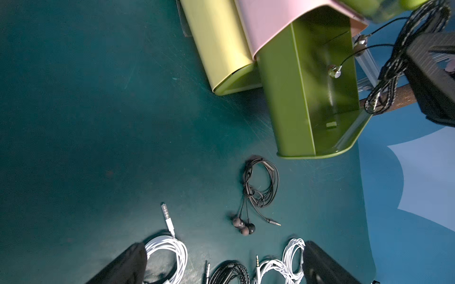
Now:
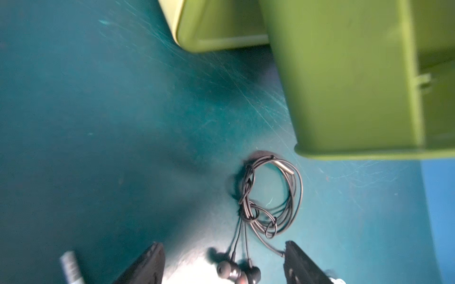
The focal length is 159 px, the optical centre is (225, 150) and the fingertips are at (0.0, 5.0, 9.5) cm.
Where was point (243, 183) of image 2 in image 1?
[245, 174]
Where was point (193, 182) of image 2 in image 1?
[218, 172]
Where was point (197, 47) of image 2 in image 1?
[223, 93]
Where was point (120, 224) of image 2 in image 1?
[185, 192]
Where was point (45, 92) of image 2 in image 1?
[150, 118]
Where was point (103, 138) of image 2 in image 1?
[176, 144]
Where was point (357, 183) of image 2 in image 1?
[313, 179]
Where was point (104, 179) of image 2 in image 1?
[176, 167]
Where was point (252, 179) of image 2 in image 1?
[251, 172]
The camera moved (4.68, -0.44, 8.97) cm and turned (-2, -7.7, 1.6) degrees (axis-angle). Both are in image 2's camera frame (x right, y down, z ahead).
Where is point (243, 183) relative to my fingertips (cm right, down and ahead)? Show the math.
Same point in image 1: (245, 174)
Lens distortion: small
Corrected for the turn = (245, 174) rotated by (2, 7.7, -1.6) degrees = (268, 168)
Parallax in x = 268 - 243 = 25 px
Pixels from centre = 268 - 225 = 43 px
Depth = (focal length * move right - pixels from centre * move ahead) / parallax = (159 * 4.68 - 43 * 8.97) / 25 = (744.12 - 385.71) / 25 = 358.41 / 25 = 14.3 cm
Right of the camera ~ 1.7 cm
Down from the camera ~ 2.8 cm
Offset = (right, down, depth) - fingertips = (1.7, 2.8, 14.3) - (0.0, 5.0, 9.5) = (1.7, -2.2, 4.8) cm
Between the fingers? no
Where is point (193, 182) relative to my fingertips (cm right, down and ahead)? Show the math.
Same point in image 1: (218, 172)
Lens distortion: small
Corrected for the turn = (218, 172) rotated by (2, 7.7, -1.6) degrees = (240, 166)
Parallax in x = 240 - 193 = 47 px
Pixels from centre = 240 - 225 = 15 px
Depth = (focal length * move right - pixels from centre * move ahead) / parallax = (159 * 4.68 - 15 * 8.97) / 47 = (744.12 - 134.55) / 47 = 609.57 / 47 = 13.0 cm
Right of the camera = (x - centre x) * depth / focal length = (193 - 225) * 13.0 / 159 = -2.6 cm
Down from the camera = (y - centre y) * depth / focal length = (182 - 150) * 13.0 / 159 = 2.6 cm
Offset = (right, down, depth) - fingertips = (-2.6, 2.6, 13.0) - (0.0, 5.0, 9.5) = (-2.6, -2.4, 3.5) cm
Between the fingers? no
